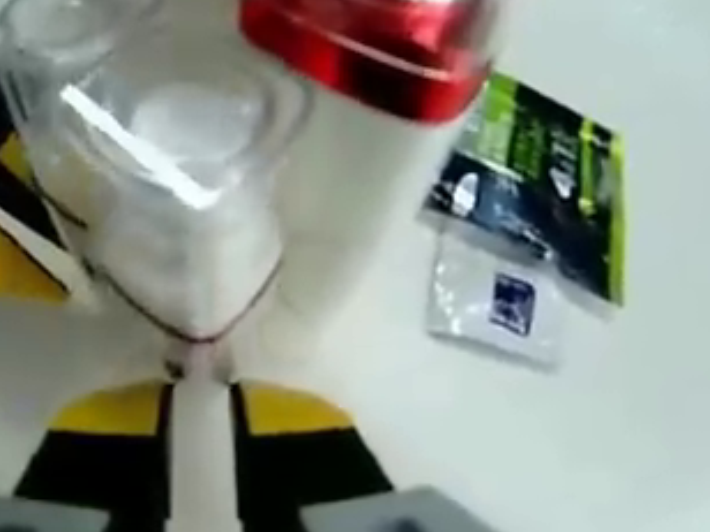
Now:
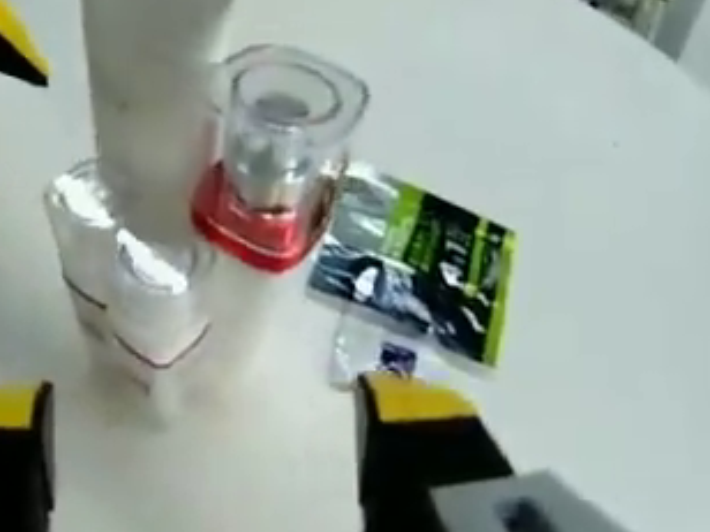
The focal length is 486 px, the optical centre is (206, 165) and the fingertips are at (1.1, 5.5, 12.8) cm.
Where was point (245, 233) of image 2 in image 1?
[365, 34]
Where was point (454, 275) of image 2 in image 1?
[567, 186]
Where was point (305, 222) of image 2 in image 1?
[460, 10]
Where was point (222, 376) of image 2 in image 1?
[288, 331]
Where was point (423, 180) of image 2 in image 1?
[513, 72]
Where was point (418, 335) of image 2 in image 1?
[534, 262]
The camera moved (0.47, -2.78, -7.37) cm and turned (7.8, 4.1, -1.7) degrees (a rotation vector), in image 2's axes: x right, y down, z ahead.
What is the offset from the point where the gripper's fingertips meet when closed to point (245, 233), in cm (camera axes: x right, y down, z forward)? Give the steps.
Match in image 1: (365, 34)
Lens distortion: small
With the camera's turn undone = (365, 34) rotated by (-7.8, -4.1, 1.7) degrees = (326, 109)
Disparity in y = 109 - 233 = -124 px
Pixels from centre = 109 - 165 = -56 px
Depth = (focal length × move down - pixels from centre × move ahead) / disparity = (486 × (-2.78) - (-56) × (-7.37)) / (-124) = (-1351.08 - 412.72) / (-124) = -1763.8 / (-124) = 14.2 cm
Right of the camera = (x - centre x) × depth / focal length = (245 - 206) × 14.2 / 486 = 1.1 cm
Down from the camera = (y - centre y) × depth / focal length = (233 - 165) × 14.2 / 486 = 2.0 cm
From the fingertips = (right, down, depth) - fingertips = (1.1, 2.0, 14.2) - (1.1, 5.5, 12.8) = (0.0, -3.5, 1.4) cm
Is that point where the fingertips would close? no
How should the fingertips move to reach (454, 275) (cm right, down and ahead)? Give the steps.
Match in image 1: (567, 186)
Lens distortion: too large to triangulate
Depth by eye ≈ 26.9 cm
Right of the camera ≈ 15.4 cm
Down from the camera ≈ 6.9 cm
From the fingertips = (right, down, depth) - fingertips = (15.4, 6.9, 26.9) - (1.1, 5.5, 12.8) = (14.3, 1.4, 14.1) cm
Is that point where the fingertips would close? no
